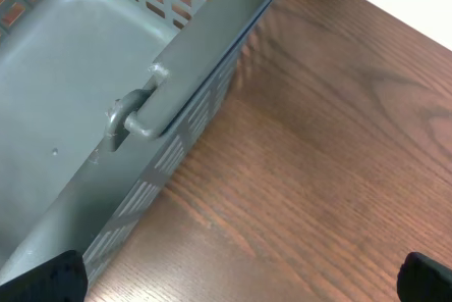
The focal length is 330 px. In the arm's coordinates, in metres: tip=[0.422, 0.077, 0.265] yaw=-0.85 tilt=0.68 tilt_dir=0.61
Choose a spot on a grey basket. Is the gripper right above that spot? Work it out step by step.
Grey basket: pixel (68, 92)
Going straight down, the gripper lands at: (216, 239)
Error right in the picture ≈ -0.174 m
Error up in the picture ≈ 0.162 m
Picture right, in the arm's axes = (cos(yaw), sin(yaw)) = (cos(-0.85), sin(-0.85)) = (0.660, -0.751)
Picture up, in the arm's axes = (-sin(yaw), cos(yaw)) = (0.751, 0.660)
Move = error right × picture right + error up × picture up = -0.174 × (0.660, -0.751) + 0.162 × (0.751, 0.660) = (0.007, 0.238) m
Goal = tip + move = (0.422, 0.077) + (0.007, 0.238) = (0.429, 0.315) m
Distance to move = √(0.007² + 0.238²) = 0.238 m
Lined up (within 0.02 m)? 0.238 ≥ 0.02, so no
